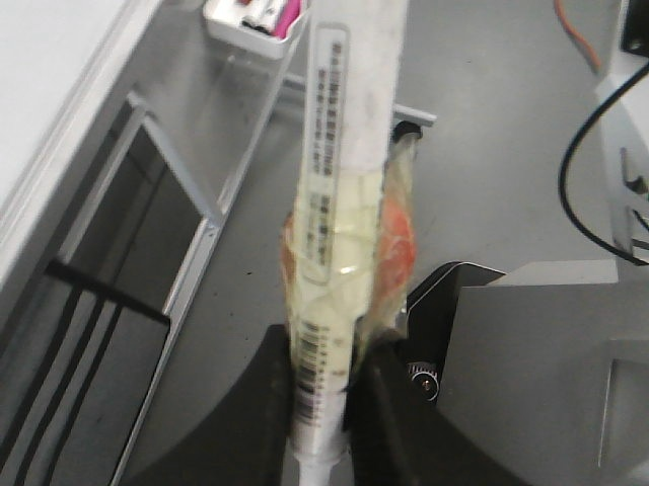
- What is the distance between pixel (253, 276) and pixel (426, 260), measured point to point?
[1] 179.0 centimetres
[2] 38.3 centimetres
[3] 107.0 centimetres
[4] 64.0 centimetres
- [2]
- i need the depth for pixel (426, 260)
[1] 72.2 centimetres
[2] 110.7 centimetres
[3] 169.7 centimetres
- [2]
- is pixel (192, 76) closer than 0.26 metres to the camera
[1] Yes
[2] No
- [2]
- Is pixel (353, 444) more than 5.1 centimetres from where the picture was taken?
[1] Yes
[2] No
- [1]
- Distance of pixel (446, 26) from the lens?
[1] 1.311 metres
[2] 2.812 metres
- [1]
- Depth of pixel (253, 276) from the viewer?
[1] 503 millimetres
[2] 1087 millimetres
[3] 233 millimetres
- [2]
